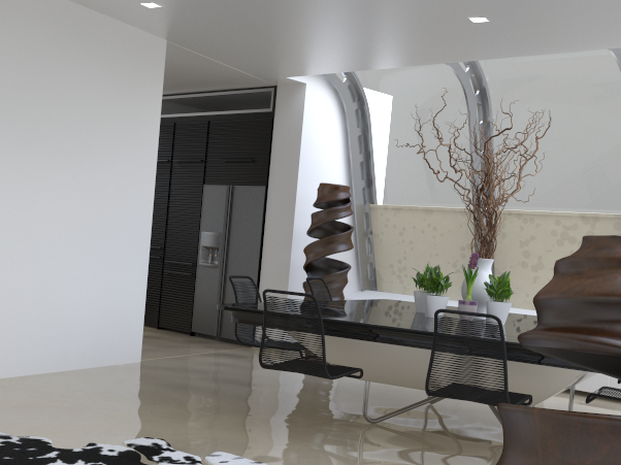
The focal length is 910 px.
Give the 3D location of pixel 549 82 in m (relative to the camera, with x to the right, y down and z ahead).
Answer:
(2.25, -1.41, 9.02)

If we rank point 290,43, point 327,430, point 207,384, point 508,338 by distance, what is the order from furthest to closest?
point 290,43 > point 207,384 > point 327,430 > point 508,338

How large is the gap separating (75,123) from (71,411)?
8.35ft

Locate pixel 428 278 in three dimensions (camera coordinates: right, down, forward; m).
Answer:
(0.80, 0.32, 6.35)

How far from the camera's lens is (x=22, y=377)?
6.69 meters

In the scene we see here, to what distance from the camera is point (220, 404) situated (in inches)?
252

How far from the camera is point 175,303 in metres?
10.9

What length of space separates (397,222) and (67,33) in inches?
185

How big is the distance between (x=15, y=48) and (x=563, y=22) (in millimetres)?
3903

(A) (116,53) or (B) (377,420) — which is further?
(A) (116,53)

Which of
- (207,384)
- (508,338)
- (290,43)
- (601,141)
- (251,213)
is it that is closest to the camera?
(508,338)

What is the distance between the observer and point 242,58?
28.8 ft

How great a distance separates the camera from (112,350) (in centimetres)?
777

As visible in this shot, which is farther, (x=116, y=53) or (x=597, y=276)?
(x=116, y=53)

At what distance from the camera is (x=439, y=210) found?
33.1 ft

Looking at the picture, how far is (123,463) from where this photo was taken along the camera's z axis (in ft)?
14.6

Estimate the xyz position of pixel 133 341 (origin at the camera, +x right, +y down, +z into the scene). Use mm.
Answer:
(-1578, 975, 8031)

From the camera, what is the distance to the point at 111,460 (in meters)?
4.48

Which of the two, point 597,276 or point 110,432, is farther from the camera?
point 110,432

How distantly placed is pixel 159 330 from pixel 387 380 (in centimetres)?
558

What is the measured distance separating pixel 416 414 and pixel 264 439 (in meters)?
1.76

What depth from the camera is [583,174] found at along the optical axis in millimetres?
9060

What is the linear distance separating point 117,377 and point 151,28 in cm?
296
